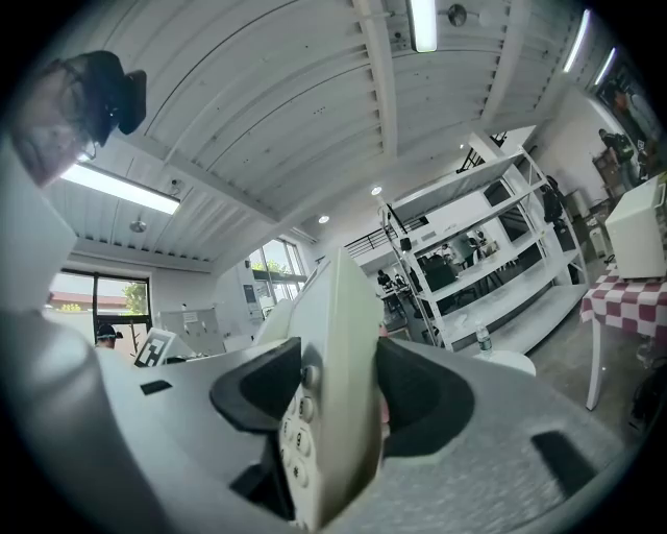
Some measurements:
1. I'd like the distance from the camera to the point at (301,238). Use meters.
About 7.65 meters
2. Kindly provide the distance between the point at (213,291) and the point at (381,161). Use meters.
About 3.80 meters
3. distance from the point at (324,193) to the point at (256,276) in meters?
About 3.51 meters
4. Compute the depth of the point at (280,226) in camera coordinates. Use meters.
About 2.35 meters
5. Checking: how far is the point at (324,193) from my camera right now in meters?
About 2.13 meters
